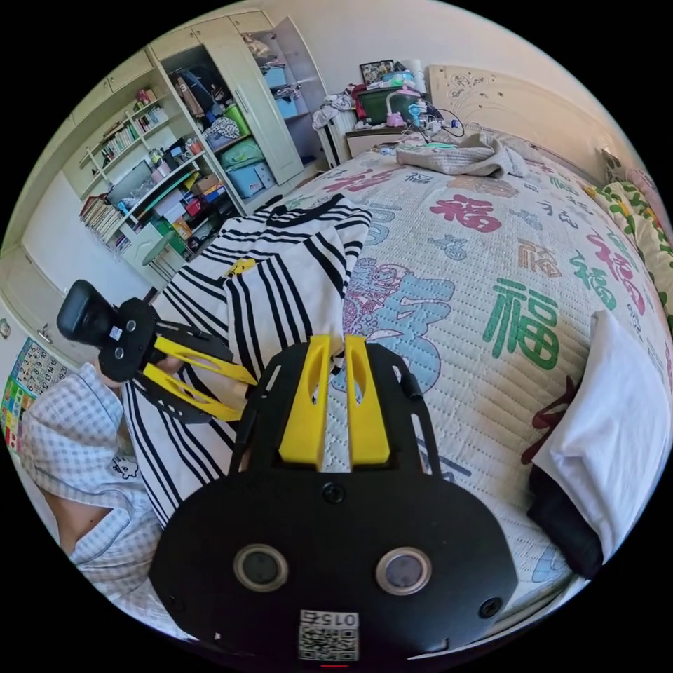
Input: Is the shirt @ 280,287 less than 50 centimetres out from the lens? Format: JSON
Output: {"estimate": true}
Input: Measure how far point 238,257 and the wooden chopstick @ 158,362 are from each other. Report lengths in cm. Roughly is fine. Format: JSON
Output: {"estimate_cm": null}
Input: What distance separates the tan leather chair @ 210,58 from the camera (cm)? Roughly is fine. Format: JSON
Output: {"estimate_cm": null}
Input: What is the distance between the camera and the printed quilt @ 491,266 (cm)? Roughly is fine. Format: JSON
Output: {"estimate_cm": 19}
